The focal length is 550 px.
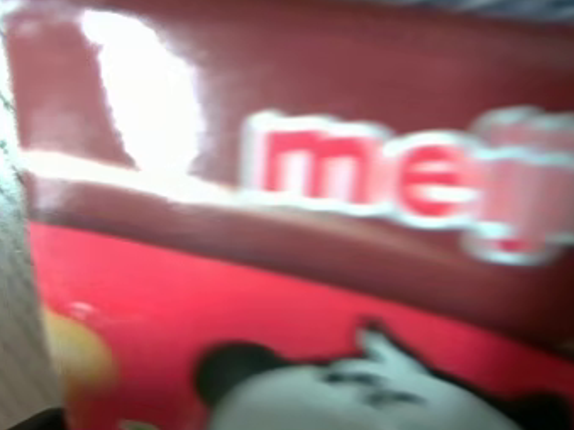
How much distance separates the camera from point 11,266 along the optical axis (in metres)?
0.10

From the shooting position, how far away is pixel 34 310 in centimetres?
10.0

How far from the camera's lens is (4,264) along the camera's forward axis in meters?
0.10

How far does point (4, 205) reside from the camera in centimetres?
9.1

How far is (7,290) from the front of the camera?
0.10 meters

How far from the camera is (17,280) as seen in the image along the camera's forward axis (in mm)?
98
